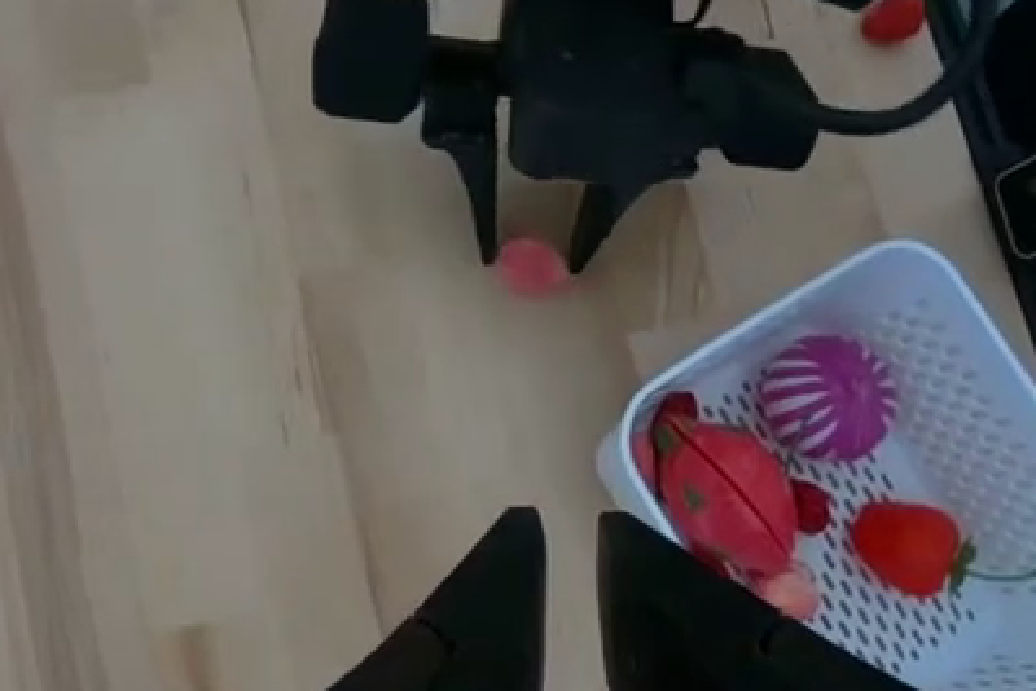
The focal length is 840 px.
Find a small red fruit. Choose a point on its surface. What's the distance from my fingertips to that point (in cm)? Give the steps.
Where the fingertips would meet: at (570, 555), depth ≈ 11.0 cm
Small red fruit: at (907, 549), depth ≈ 35.6 cm
Forward = object depth - fingertip depth = 35.6 - 11.0 = 24.6 cm
Right of the fingertips ≈ 16.7 cm
Down from the fingertips ≈ 4.1 cm
Distance = sqrt(forward^2 + right^2 + down^2) = sqrt(24.6^2 + 16.7^2 + 4.1^2) = 30.0 cm
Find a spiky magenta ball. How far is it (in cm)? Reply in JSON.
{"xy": [817, 399], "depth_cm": 35.3}
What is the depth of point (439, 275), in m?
0.38
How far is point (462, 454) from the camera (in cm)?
37.3
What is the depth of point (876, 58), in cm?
42.2
